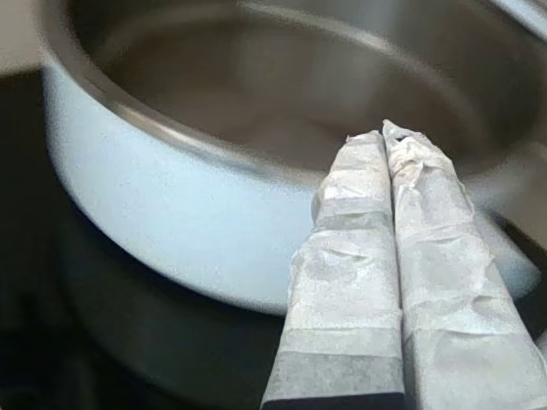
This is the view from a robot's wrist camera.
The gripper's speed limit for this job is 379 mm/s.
<question>How far is the spot at pixel (357, 48) from where the picture was taken in metres? Just the number.</question>
<answer>0.528</answer>
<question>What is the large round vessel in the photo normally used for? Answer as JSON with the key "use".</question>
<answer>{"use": "cooking food"}</answer>
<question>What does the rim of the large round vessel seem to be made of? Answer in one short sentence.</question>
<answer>The rim seems to be made of metal.</answer>
<question>What depth would a depth sensor at the camera report for the pot located at (148, 190) in metres? Just the number.</question>
<answer>0.330</answer>
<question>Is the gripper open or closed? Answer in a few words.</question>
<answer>Closed, or nearly so</answer>
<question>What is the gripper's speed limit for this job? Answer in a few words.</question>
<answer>379 mm/s</answer>
